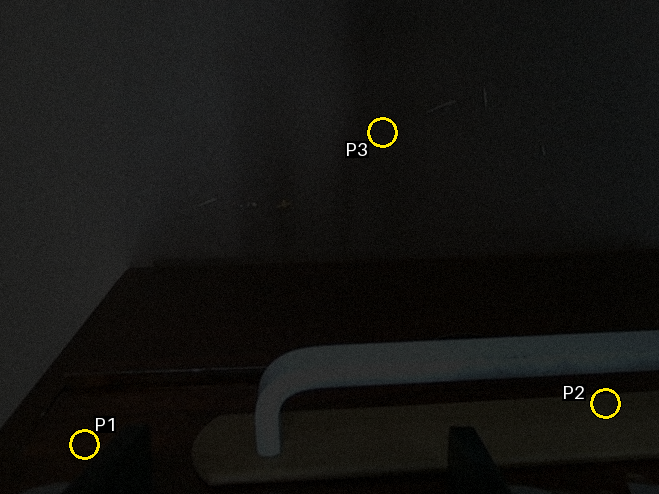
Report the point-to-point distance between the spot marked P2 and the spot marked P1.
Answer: 175 mm
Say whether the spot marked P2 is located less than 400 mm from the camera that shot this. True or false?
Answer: True
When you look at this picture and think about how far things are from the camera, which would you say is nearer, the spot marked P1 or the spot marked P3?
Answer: The spot marked P1
